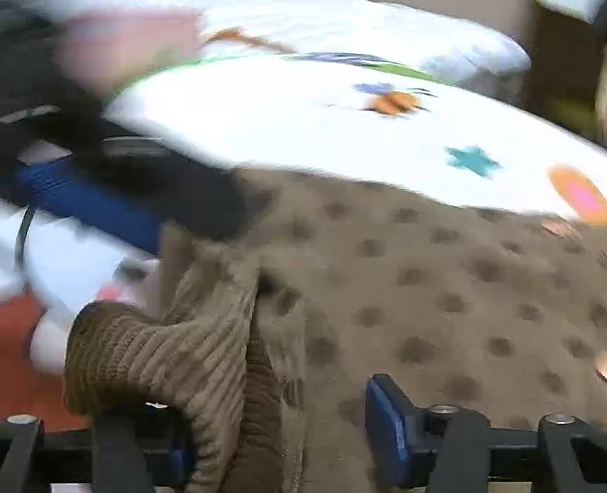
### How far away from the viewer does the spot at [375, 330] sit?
Approximately 185 mm

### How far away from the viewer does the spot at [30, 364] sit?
Approximately 191 mm

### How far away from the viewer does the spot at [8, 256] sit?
Approximately 242 mm

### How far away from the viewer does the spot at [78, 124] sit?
Approximately 96 mm

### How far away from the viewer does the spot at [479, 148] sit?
Approximately 419 mm

